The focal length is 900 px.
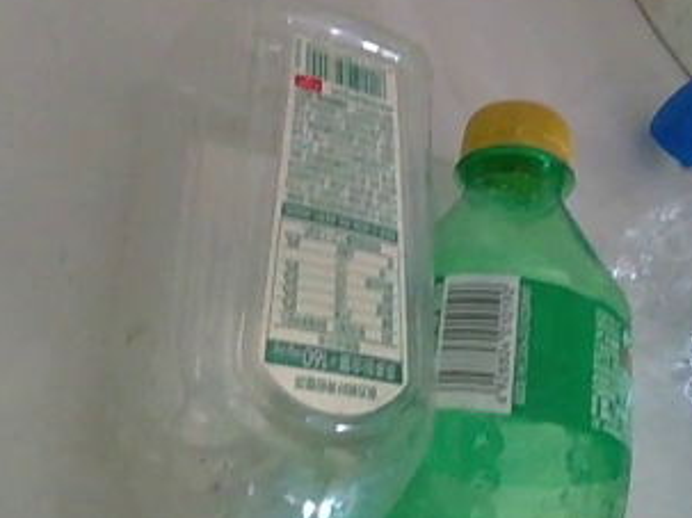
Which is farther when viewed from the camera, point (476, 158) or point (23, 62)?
point (476, 158)

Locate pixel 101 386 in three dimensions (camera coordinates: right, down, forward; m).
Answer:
(-0.054, 0.028, 0.203)

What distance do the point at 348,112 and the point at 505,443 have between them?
0.07 meters

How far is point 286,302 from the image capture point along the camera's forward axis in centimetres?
16.8

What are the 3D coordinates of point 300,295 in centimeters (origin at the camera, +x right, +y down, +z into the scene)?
(-0.9, 0.6, 16.9)

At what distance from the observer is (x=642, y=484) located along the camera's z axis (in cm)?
28.1

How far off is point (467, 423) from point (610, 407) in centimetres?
3.3

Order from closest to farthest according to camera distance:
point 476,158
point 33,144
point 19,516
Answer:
point 19,516 < point 33,144 < point 476,158

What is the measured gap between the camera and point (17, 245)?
0.661 feet

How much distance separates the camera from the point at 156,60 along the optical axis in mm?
233

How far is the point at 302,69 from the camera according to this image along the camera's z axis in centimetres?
18.5

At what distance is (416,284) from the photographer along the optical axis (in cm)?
18.4

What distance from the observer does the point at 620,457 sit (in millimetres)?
199

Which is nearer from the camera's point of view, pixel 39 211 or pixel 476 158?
pixel 39 211

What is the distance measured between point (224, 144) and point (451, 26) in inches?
5.62

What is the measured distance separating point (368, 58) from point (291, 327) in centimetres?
6.5

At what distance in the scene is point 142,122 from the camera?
226 millimetres
